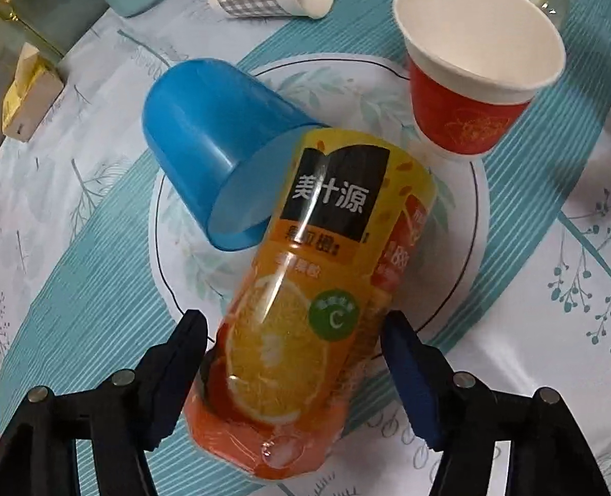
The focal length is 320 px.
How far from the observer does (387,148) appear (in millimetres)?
94

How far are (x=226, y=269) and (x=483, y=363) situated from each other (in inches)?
5.48

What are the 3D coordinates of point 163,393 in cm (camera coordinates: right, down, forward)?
(-3.8, 4.0, 7.3)

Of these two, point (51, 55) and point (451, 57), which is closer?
point (451, 57)

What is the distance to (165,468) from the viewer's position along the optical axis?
14.9cm

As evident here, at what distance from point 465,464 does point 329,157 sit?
94 millimetres

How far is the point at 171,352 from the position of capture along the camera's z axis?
0.278 ft

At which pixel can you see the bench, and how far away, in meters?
(549, 350), 0.115 meters

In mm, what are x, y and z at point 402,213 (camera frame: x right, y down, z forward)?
(31, -11, 98)

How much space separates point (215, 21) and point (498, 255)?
11.12 inches

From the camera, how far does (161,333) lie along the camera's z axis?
16.8 cm

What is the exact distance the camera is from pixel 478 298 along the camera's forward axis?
0.13 m

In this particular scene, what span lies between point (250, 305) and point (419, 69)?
0.339 ft

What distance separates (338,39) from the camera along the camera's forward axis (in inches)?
7.18

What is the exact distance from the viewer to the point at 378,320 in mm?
103

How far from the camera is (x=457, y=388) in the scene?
72 mm

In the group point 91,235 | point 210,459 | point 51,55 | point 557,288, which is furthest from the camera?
point 51,55

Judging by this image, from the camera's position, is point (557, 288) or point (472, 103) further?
point (557, 288)
